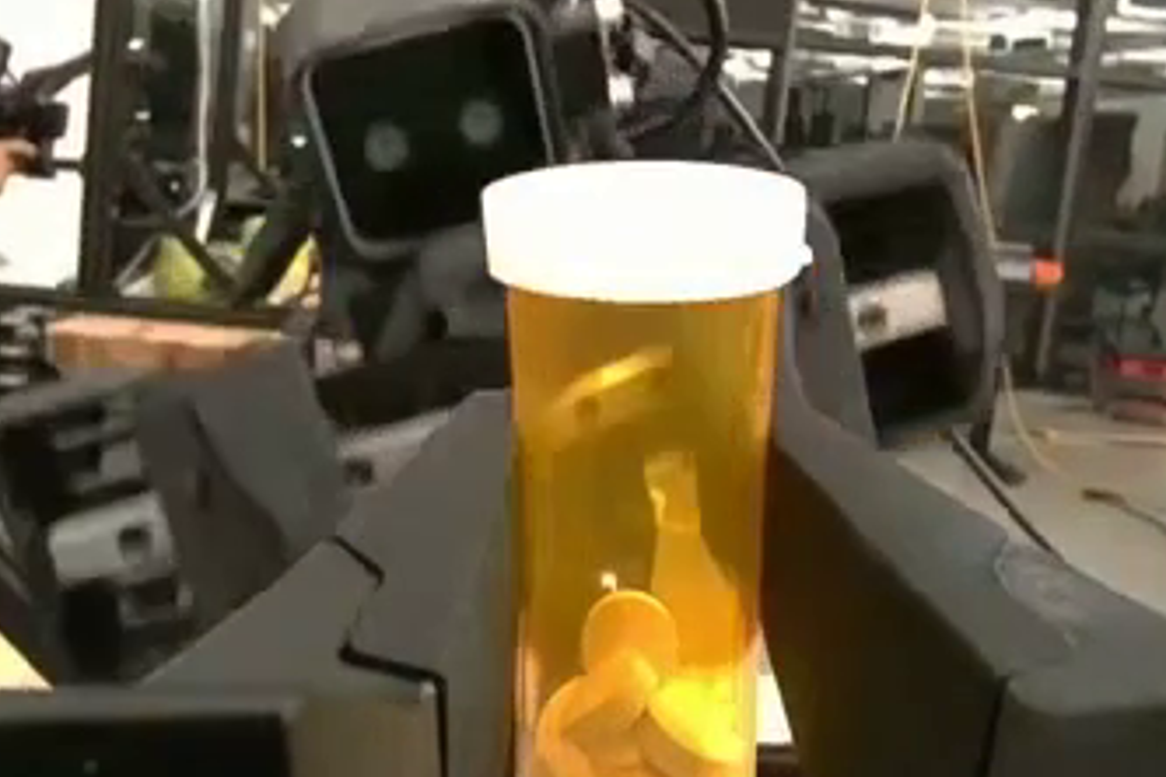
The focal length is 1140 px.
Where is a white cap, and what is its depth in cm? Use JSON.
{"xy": [635, 232], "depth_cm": 8.8}
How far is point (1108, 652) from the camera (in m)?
0.062
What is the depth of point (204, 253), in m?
1.877
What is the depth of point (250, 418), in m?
0.179
